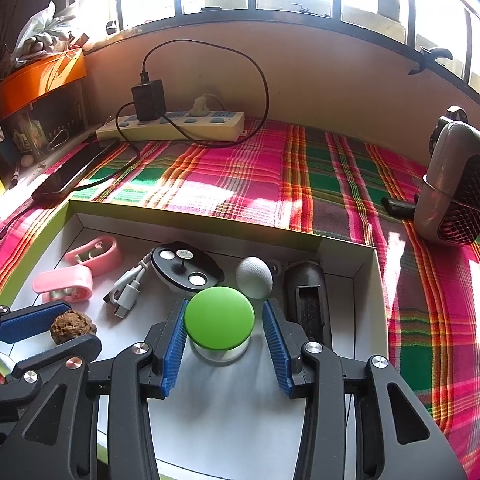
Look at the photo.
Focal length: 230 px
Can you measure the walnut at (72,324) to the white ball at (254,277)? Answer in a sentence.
As the crow flies, the walnut at (72,324) to the white ball at (254,277) is 10.9 cm.

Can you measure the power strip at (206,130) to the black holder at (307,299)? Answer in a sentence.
As the crow flies, the power strip at (206,130) to the black holder at (307,299) is 26.6 cm.

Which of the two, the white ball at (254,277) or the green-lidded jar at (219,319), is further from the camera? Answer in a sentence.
Between the white ball at (254,277) and the green-lidded jar at (219,319), the object deeper in the scene is the white ball.

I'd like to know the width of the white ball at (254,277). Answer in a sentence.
To grasp the white ball at (254,277), the gripper must open about 2.1 cm.

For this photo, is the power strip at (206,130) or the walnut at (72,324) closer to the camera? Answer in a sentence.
Out of the power strip at (206,130) and the walnut at (72,324), closest to the camera is the walnut.

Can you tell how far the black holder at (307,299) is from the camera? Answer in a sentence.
The z-distance from the camera to the black holder at (307,299) is 11.5 cm.

